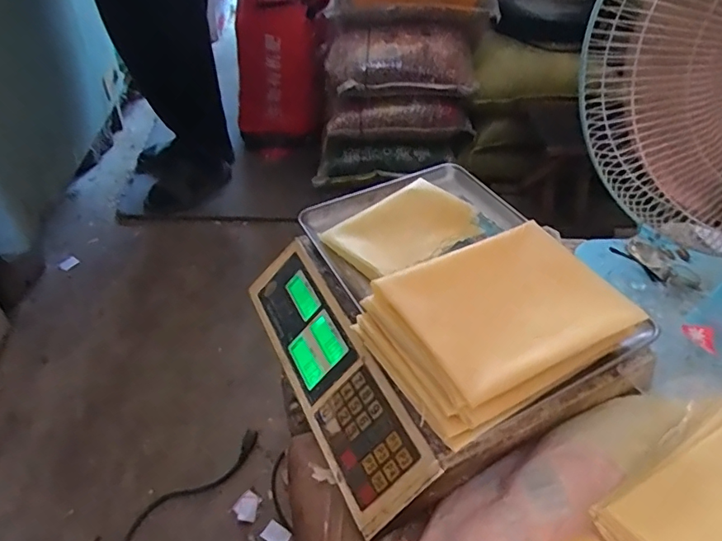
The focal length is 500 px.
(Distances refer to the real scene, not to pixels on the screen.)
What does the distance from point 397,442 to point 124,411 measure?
77.3 cm

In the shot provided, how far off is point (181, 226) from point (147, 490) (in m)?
0.791

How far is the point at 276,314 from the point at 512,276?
293mm

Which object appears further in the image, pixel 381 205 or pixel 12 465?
pixel 12 465

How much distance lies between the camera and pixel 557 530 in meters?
0.405

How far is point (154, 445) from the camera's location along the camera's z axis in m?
0.976

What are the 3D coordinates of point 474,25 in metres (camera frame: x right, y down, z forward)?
(0.336, -0.724, 1.484)

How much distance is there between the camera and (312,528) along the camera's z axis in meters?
0.477

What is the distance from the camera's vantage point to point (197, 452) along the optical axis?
971mm

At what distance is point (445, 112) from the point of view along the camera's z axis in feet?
4.977

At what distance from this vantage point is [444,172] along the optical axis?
674mm

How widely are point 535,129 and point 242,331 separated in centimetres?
107.7

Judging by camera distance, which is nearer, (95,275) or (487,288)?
(487,288)

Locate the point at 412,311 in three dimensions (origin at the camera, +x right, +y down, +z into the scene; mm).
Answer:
(43, 34, 418)

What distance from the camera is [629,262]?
67.4cm

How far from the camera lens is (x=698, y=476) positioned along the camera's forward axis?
0.368 metres

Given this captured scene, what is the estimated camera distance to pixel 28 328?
1184 mm

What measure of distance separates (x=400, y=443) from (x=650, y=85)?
0.420 meters

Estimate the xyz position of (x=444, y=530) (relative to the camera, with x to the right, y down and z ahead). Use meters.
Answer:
(0.069, 0.216, 0.417)

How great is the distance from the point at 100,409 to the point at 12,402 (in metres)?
0.167

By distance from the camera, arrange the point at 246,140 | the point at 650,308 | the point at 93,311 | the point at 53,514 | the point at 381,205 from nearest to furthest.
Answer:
the point at 650,308
the point at 381,205
the point at 53,514
the point at 93,311
the point at 246,140

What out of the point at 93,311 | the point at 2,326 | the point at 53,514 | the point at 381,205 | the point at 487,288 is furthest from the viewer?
the point at 93,311
